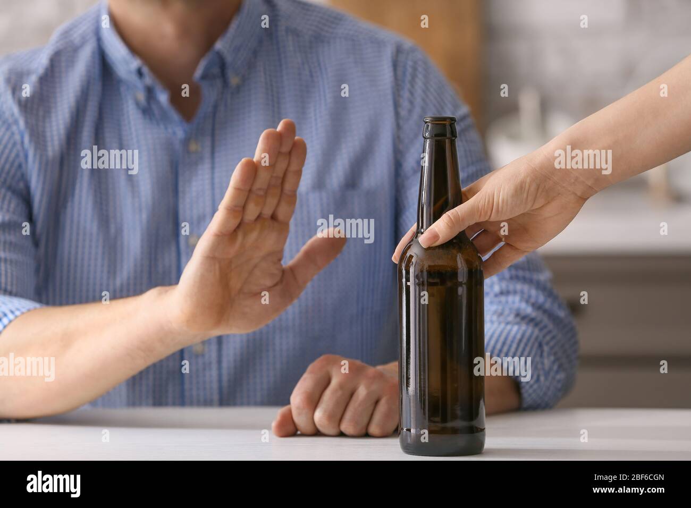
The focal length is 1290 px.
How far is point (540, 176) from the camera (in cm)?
103.6
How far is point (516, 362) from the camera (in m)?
1.290
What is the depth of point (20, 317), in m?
1.280
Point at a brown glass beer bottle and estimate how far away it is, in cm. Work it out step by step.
Pixel: (439, 318)
Edge pixels: (437, 116), (442, 453)
Size in pixels = sqrt((442 - 437)^2 + (453 - 116)^2) = 337 px
Physical size ≈ 26.0 cm
Depth = focal length * physical size / size in pixels = 1290 * 26.0 / 337 = 99.5 cm
